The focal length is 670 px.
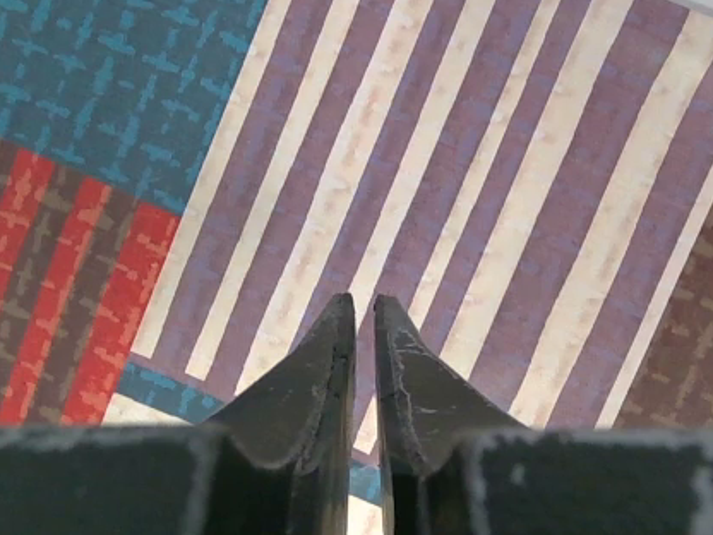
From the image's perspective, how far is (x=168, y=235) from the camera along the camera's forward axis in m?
0.20

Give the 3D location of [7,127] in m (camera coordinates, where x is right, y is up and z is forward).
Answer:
(-0.108, 0.043, 0.205)

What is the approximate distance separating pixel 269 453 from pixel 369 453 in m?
0.14

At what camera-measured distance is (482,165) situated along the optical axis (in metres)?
0.19

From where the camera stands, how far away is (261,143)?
199 mm

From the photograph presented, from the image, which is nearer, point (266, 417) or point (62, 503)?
point (62, 503)

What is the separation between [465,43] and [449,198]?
45 millimetres

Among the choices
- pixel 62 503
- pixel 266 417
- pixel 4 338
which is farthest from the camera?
pixel 4 338

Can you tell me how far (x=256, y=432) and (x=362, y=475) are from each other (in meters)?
0.14

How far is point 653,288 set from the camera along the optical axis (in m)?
0.19

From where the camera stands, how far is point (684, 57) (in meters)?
0.18

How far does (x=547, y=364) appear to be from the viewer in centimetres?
19.8

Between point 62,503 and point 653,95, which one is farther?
point 653,95

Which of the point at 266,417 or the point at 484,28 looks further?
the point at 484,28

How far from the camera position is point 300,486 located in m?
0.07

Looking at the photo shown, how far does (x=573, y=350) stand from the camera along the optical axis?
197mm

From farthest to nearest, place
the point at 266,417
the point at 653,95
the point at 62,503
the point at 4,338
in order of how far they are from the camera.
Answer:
the point at 4,338 > the point at 653,95 > the point at 266,417 > the point at 62,503

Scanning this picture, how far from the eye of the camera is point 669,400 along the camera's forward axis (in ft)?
0.64

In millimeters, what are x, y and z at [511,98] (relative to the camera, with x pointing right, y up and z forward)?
(45, 49, 192)

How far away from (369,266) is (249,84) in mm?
65

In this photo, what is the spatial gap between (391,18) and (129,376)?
0.14 metres

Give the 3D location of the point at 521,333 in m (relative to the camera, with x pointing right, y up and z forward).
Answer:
(0.049, -0.019, 0.198)

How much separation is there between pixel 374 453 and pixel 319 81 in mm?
113
